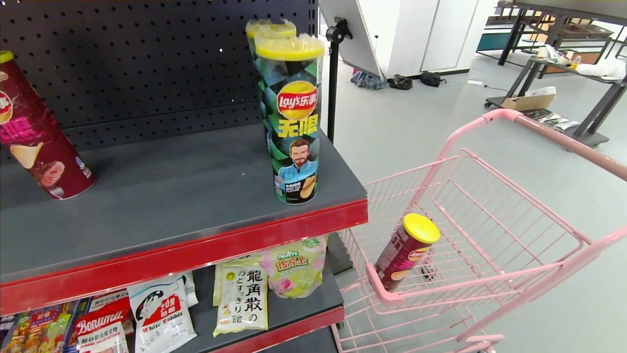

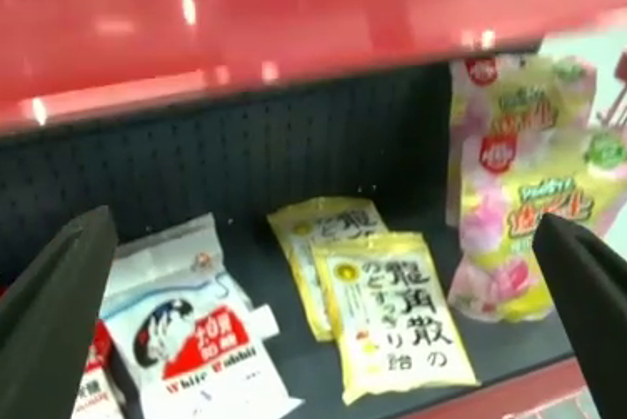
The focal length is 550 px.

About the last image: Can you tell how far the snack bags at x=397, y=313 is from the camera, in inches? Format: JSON {"value_in": 21.8}
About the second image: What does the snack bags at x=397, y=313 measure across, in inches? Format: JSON {"value_in": 4.9}
